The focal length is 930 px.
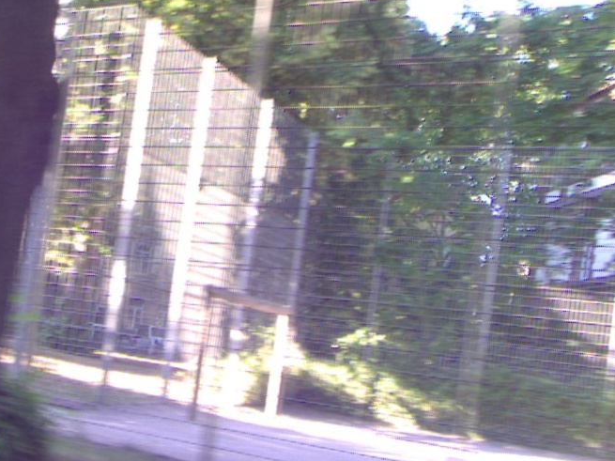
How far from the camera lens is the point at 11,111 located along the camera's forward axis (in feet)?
22.3

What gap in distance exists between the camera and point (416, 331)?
20971 millimetres

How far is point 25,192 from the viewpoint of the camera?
7.06 m

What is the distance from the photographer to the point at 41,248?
1056cm

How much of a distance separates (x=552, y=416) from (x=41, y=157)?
48.3 feet

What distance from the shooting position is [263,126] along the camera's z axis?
32.1 ft

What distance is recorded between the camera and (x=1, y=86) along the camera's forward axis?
265 inches

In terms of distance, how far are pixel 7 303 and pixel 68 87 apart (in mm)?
1731

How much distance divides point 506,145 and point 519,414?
1212cm

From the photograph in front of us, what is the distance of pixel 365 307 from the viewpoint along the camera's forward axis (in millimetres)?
23913

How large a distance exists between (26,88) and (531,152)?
4.50 meters

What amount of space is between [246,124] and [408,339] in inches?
465

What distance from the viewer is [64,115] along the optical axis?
7028 mm

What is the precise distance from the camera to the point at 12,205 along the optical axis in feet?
23.0

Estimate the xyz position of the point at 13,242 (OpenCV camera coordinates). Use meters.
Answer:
(-2.32, 0.08, 7.11)

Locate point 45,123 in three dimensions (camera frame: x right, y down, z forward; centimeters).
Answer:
(-198, -79, 693)

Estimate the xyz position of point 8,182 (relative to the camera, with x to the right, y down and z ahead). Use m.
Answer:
(-2.28, -0.36, 6.93)

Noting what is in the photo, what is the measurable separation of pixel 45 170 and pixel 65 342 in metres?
16.8
